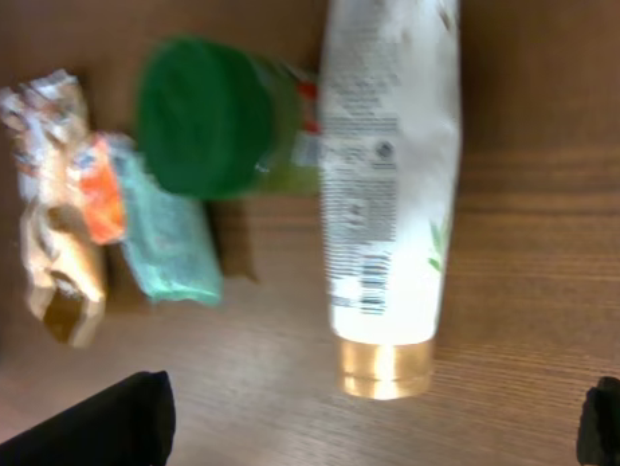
On the horizontal axis of the image, the gripper is positioned relative to the green lid seen at 205,106 on the right.
From the tube seen at 391,101, the spot where the green lid seen at 205,106 is lies, in the camera's frame, 7.4 centimeters left, 0.8 centimeters down and 1.9 centimeters back.
